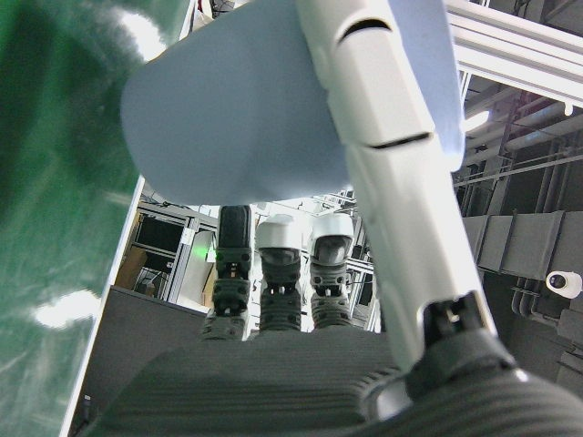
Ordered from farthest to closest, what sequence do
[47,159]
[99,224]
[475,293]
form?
[99,224] → [47,159] → [475,293]

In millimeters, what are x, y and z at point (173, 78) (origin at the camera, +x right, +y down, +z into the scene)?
(-38, -46, 135)

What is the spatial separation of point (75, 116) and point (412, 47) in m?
0.110

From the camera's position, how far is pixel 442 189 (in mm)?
77

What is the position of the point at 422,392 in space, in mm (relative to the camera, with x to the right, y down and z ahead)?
(21, 28, 70)

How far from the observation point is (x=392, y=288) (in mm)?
77

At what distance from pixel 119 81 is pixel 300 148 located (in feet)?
0.287

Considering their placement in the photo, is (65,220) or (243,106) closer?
(243,106)

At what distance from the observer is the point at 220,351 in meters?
0.094

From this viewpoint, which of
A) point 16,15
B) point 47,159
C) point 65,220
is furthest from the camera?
point 65,220

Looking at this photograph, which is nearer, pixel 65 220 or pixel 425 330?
pixel 425 330

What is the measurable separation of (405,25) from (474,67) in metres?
0.410

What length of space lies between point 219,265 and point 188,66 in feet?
0.294

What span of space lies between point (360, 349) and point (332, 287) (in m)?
0.111

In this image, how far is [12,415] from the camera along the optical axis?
0.516ft

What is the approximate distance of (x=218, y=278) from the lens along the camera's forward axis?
0.625ft

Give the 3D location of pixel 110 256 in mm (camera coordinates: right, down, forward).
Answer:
(-90, 17, 209)

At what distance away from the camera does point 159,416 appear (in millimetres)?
76

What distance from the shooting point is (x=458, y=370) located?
6.6 cm

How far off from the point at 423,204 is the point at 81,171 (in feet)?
0.430

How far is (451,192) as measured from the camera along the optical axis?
0.081 m

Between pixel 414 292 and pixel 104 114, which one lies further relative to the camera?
pixel 104 114

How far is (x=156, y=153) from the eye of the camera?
148mm
